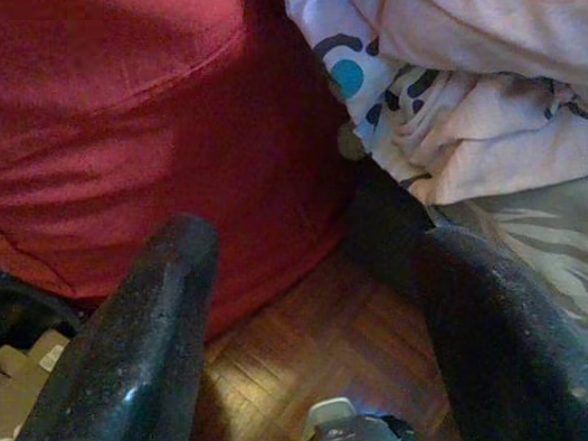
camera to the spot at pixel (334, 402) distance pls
0.349 m.
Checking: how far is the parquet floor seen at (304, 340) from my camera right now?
0.676 m.
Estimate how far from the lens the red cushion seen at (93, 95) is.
0.251 m.
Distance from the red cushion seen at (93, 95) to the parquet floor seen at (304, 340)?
0.507 m.
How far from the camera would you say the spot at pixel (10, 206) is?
0.282 m.
